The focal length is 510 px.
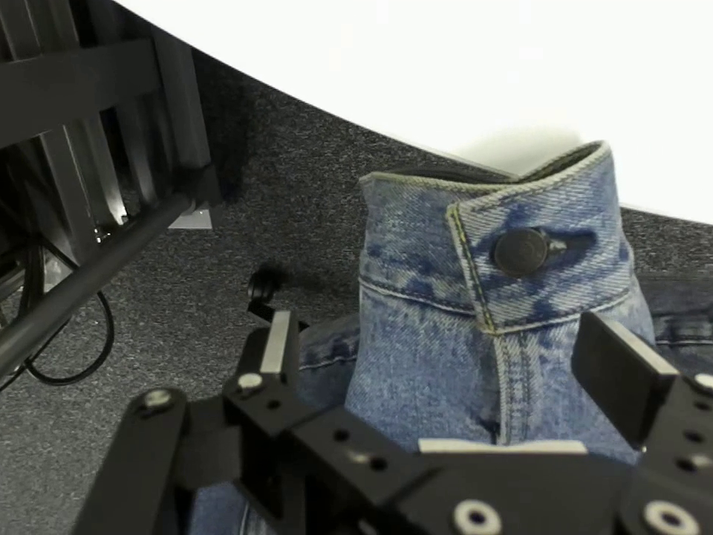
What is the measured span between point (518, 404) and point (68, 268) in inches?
27.51

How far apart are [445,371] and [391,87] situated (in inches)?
4.58

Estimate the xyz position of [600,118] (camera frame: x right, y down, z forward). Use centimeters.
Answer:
(8.2, -5.0, 17.4)

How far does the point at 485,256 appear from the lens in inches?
7.14

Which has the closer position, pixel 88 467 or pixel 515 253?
pixel 515 253

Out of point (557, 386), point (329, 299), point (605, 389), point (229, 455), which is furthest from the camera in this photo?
point (329, 299)

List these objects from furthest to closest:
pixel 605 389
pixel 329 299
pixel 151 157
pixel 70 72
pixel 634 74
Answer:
1. pixel 329 299
2. pixel 151 157
3. pixel 70 72
4. pixel 634 74
5. pixel 605 389

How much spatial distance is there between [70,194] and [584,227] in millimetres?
740

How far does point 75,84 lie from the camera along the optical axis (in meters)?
0.64

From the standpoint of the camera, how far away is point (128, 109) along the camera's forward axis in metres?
0.87

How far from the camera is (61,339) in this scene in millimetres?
1283

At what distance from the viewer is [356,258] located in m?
1.05

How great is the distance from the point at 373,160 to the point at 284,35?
777mm

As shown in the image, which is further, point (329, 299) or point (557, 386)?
point (329, 299)

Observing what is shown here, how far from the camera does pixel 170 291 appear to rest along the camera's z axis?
115.9 centimetres

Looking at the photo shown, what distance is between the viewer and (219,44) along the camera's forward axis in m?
0.18

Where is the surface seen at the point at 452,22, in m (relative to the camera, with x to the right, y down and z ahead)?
(0.031, -0.080, 0.168)

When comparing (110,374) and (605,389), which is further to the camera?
(110,374)

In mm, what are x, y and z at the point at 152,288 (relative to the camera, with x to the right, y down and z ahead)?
(-474, 49, 1161)

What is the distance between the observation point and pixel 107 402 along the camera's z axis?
1.38m

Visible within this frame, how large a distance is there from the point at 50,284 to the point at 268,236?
1.418 ft

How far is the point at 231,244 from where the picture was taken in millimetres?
1073

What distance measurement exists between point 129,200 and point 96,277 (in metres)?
0.36
